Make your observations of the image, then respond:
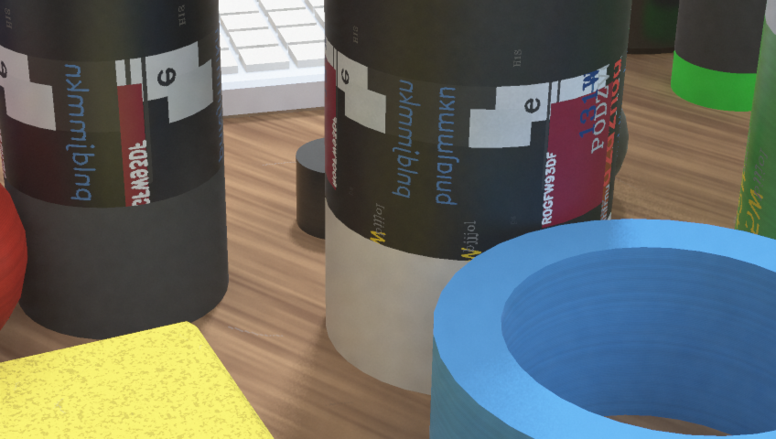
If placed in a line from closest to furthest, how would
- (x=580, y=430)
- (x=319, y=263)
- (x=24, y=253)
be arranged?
(x=580, y=430) < (x=24, y=253) < (x=319, y=263)

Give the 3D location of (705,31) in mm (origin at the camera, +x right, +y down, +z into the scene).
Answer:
(116, -68, 538)

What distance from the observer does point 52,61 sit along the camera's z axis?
0.36 meters

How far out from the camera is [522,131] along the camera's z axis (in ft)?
1.13

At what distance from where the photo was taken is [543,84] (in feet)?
1.12

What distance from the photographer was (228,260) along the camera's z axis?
0.44 m

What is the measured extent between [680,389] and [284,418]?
0.323 feet

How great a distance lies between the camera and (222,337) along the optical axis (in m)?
0.40

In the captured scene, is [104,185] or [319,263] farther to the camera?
[319,263]

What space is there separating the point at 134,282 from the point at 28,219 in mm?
32

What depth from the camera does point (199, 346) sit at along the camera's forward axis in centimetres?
34.6

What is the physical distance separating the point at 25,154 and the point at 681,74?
271 mm

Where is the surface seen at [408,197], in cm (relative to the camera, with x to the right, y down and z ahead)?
(0.5, -0.5, 35.5)

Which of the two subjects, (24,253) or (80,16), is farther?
(24,253)

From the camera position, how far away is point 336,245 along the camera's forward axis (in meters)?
0.38

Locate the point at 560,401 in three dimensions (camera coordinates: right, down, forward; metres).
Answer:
(0.034, 0.036, 0.291)

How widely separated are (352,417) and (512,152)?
0.08 metres

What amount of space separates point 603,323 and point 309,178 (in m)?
0.12

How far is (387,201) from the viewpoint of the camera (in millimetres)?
358

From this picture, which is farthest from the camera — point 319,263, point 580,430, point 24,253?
point 319,263

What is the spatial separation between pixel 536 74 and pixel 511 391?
0.267 ft

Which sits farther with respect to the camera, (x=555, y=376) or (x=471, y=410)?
(x=555, y=376)

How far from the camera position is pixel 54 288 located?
39.5 cm
